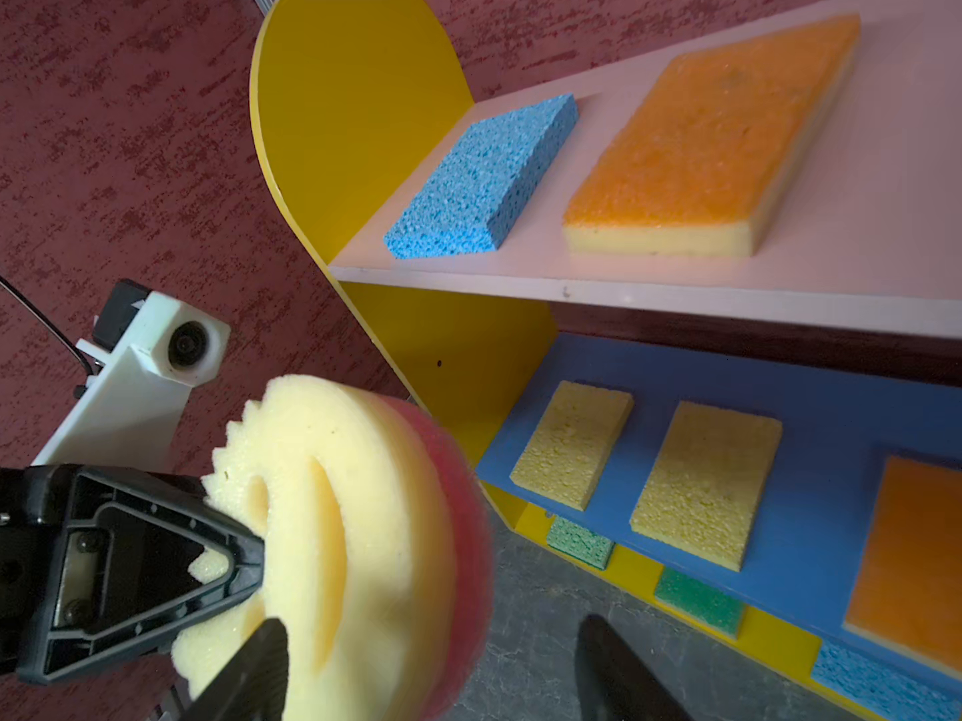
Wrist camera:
Suppose the orange sponge @ <950, 587> is rotated so it points at the yellow sponge @ <696, 507>. Does it then point left or right in the camera's view?
A. right B. left
Answer: B
From the camera's view, to catch the orange sponge @ <950, 587> before it topples sideways into the yellow sponge @ <696, 507>, put the support on its left or right side?
A. left B. right
Answer: A
With a dark bar growing down from the image's top, would the blue sponge @ <461, 215> stay uncovered longer than the yellow sponge @ <696, 507>?
A. yes B. no
Answer: B
